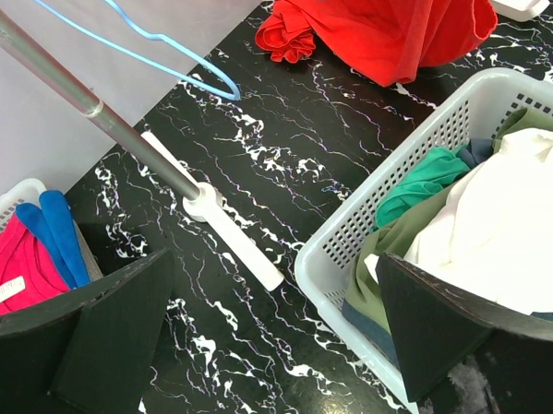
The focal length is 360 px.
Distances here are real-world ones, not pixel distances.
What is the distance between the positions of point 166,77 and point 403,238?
530 millimetres

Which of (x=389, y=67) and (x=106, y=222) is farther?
(x=106, y=222)

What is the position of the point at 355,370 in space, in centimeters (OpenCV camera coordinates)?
(10.0, 20.5, 44.4)

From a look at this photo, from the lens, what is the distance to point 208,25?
66.3cm

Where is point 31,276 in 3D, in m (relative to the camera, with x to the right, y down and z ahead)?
(-0.347, 0.098, 0.505)

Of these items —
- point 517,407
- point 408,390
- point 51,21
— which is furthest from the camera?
point 51,21

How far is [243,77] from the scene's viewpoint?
0.655 metres

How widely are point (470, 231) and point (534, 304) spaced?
0.070 meters

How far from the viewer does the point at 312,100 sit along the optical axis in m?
0.597

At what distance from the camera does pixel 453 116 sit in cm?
42.8

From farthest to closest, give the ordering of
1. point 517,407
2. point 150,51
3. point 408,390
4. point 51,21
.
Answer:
point 150,51, point 51,21, point 408,390, point 517,407

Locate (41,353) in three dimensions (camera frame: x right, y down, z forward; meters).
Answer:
(-0.045, 0.028, 0.067)

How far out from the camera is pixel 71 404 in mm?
77

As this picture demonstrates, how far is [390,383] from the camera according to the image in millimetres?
334

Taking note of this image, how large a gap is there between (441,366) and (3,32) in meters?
0.343

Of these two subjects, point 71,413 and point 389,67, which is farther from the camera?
point 389,67

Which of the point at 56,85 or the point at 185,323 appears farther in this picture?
the point at 185,323

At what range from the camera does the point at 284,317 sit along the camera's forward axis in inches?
19.32

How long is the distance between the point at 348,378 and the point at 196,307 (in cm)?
23.7

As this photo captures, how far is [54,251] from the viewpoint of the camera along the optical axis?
0.499 metres

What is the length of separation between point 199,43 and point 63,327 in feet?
2.277

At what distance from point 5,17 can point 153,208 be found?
37.6cm

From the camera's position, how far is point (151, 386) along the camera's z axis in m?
0.510
